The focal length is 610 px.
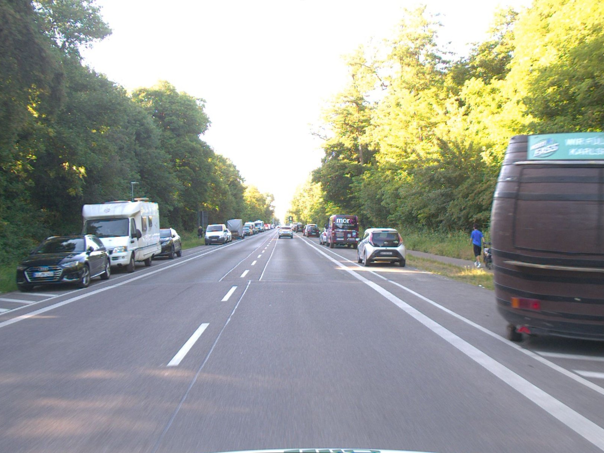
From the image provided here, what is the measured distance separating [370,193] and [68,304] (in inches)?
1922

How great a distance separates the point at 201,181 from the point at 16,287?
58.0m

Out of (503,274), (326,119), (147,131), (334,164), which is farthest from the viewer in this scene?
(334,164)

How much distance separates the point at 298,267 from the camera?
909 inches

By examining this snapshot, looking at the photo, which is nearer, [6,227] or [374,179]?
[6,227]

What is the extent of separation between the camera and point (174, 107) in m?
73.7

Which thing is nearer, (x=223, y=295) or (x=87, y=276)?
(x=223, y=295)

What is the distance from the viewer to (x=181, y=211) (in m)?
78.5

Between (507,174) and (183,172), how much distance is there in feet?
220

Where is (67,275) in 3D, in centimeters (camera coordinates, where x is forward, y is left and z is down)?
(1666, 643, 126)

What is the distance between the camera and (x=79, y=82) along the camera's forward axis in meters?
31.5

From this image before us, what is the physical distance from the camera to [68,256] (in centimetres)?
1698

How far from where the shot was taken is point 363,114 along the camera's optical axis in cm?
7484

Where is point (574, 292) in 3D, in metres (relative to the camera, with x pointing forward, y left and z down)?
(7.48, -3.34, 0.77)

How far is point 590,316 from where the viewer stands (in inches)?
291

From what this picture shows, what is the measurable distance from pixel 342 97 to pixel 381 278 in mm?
56599

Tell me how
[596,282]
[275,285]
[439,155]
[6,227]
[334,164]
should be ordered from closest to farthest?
[596,282]
[275,285]
[6,227]
[439,155]
[334,164]

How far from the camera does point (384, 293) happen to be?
14.0m

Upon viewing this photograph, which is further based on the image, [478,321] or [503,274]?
[478,321]

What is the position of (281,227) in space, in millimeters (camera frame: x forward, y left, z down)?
(76729, 2549, 55)

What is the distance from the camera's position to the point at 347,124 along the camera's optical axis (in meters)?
74.8

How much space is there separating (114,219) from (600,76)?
1937cm

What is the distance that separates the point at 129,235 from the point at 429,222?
26.8 m
